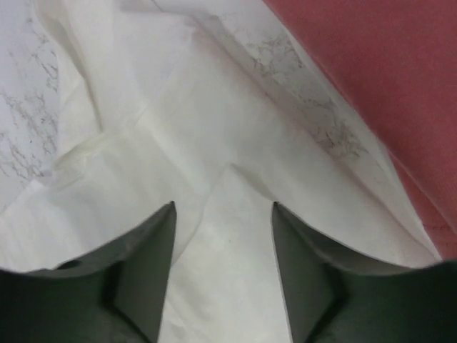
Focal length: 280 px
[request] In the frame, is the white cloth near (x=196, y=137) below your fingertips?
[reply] no
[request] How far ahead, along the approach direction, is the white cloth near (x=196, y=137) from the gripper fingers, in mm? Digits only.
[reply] 79
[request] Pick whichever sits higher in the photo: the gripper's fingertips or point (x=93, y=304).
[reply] the gripper's fingertips
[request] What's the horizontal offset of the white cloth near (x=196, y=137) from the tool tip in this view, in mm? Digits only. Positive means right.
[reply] -21
